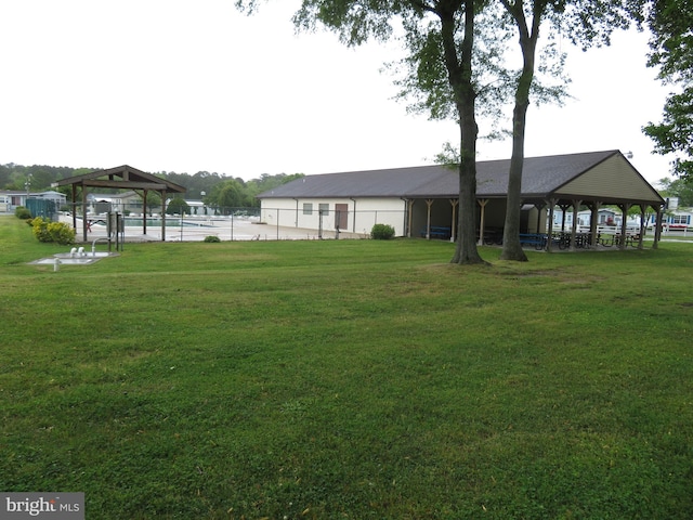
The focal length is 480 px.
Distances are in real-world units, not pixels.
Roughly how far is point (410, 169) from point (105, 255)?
22.6 meters

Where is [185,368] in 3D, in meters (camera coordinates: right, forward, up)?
(-1.54, 4.63, -1.04)

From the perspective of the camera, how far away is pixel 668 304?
28.2ft

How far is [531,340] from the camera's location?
604 centimetres

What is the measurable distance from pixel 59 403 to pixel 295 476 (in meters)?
2.08

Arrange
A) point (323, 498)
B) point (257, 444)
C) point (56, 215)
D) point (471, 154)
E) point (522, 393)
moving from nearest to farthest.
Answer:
point (323, 498) < point (257, 444) < point (522, 393) < point (471, 154) < point (56, 215)

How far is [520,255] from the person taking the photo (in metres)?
16.0

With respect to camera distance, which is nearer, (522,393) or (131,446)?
(131,446)

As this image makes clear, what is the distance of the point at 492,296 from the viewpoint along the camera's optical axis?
9.08m

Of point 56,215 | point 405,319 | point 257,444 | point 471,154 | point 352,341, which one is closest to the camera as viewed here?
point 257,444

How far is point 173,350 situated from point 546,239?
20.3 meters

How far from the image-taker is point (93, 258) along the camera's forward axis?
45.1ft

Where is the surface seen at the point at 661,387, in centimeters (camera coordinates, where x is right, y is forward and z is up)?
(295, 454, -119)

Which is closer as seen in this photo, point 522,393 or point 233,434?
point 233,434

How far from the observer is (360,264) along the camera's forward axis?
14.0 meters

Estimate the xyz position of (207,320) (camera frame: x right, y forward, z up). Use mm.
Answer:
(-1876, 6531, -810)

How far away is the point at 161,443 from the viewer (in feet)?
10.7

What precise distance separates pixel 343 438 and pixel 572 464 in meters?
1.52

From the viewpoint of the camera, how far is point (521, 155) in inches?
631

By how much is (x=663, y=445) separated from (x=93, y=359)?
16.3ft

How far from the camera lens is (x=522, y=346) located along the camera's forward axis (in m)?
5.79

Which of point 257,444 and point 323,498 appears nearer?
point 323,498

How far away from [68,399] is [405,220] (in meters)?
24.6
